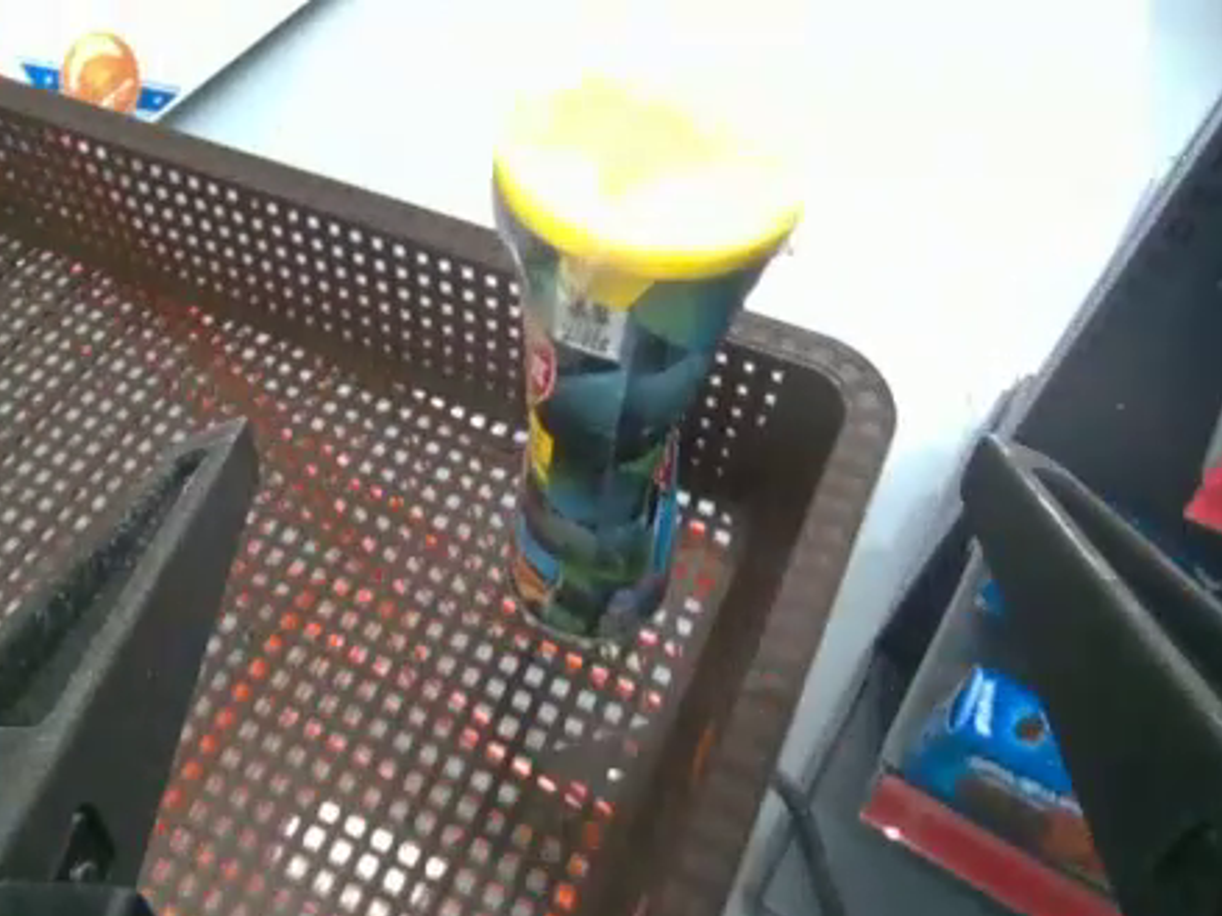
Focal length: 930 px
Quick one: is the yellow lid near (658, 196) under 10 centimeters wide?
Yes
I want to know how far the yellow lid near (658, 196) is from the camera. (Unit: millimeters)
201 millimeters
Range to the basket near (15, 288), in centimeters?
47.4 centimeters
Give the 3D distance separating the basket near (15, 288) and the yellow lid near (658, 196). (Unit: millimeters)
408 millimeters
